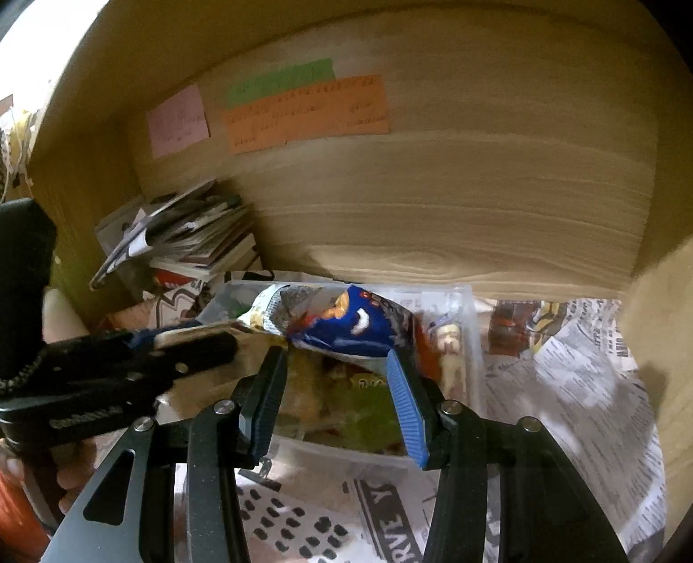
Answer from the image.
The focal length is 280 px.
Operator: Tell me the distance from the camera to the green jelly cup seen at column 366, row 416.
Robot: The range from the camera to the green jelly cup seen at column 366, row 416 is 173 mm.
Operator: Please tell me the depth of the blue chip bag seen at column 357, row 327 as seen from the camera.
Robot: Measured from the camera, the blue chip bag seen at column 357, row 327 is 177 mm away.
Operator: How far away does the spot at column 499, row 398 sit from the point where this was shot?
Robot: The spot at column 499, row 398 sits 206 mm from the camera.
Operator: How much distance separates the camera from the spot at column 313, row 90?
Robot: The distance from the camera to the spot at column 313, row 90 is 235 mm.
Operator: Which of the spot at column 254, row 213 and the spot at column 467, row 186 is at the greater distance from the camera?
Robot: From the camera's viewpoint, the farther of the spot at column 254, row 213 and the spot at column 467, row 186 is the spot at column 254, row 213.
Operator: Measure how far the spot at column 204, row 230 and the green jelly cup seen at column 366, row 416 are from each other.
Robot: The real-world distance between the spot at column 204, row 230 and the green jelly cup seen at column 366, row 416 is approximately 254 mm.
